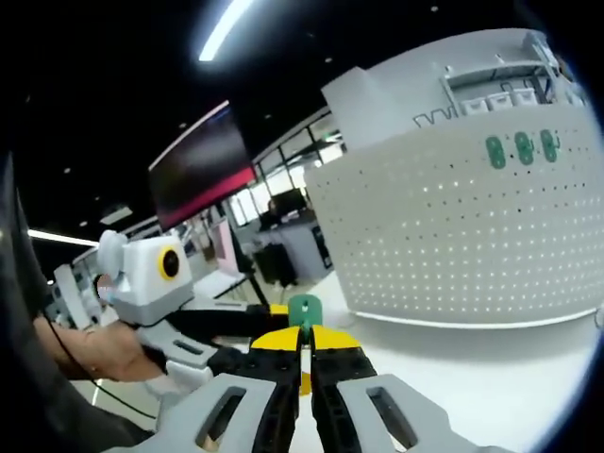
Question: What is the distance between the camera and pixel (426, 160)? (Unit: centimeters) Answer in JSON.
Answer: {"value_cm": 24.2}

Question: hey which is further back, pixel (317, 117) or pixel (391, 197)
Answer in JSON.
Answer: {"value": "pixel (317, 117)"}

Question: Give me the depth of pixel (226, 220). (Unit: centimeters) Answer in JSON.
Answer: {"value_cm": 76.4}

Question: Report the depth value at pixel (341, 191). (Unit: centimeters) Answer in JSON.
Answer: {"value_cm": 37.2}

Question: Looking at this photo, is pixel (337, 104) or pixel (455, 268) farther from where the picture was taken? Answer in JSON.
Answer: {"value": "pixel (337, 104)"}

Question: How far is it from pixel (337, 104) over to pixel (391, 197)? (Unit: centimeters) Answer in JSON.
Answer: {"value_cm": 290.2}

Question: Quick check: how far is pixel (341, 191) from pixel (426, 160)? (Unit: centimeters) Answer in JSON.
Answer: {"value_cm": 17.2}

